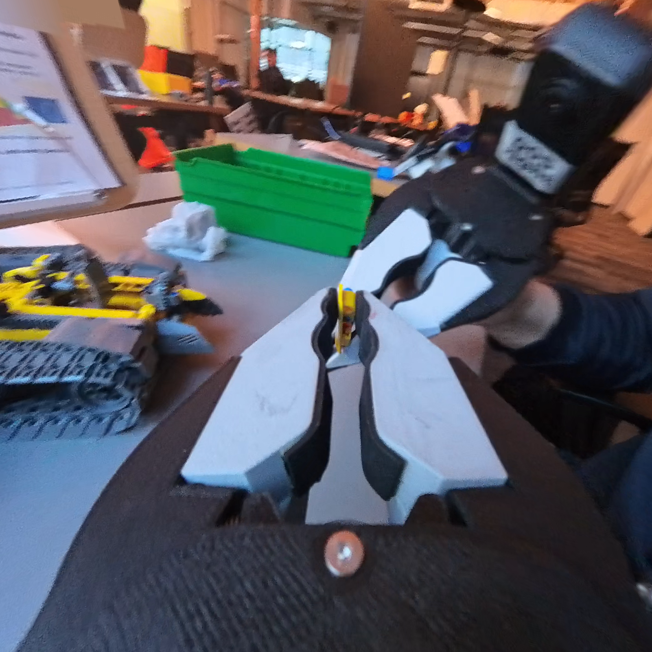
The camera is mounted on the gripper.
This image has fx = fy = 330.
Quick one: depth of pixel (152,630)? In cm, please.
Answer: 4.4 cm
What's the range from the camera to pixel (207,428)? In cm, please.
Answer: 7.6 cm
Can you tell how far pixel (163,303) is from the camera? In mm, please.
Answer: 244 mm
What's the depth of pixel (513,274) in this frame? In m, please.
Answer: 0.174 m
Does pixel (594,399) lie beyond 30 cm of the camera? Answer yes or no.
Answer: yes
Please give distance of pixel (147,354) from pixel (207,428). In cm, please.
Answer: 16.8 cm
